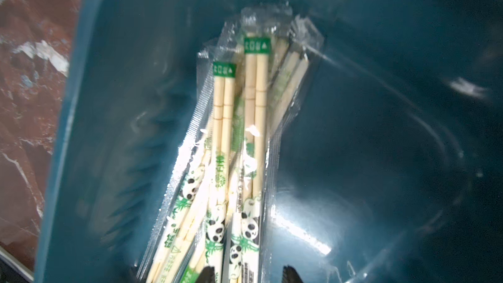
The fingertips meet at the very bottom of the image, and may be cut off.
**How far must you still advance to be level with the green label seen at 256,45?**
4.1 centimetres.

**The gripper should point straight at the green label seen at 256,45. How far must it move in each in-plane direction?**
Right by 0.3 centimetres, up by 8.7 centimetres.

